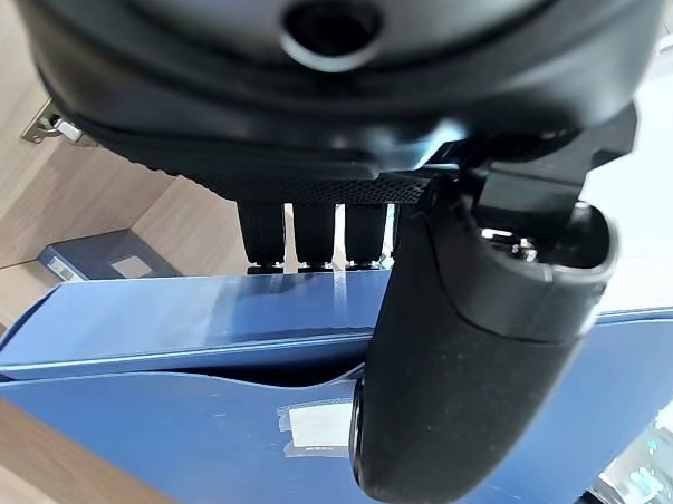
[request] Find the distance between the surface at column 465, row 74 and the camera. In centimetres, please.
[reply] approx. 4.8 centimetres
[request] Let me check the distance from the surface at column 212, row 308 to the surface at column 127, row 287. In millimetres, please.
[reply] approx. 37 millimetres
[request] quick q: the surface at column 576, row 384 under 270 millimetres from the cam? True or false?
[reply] true
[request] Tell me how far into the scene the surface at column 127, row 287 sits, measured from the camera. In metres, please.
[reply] approx. 0.130 metres
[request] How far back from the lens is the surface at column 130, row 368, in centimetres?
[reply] approx. 10.7 centimetres
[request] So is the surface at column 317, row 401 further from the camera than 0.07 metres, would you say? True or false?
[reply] true
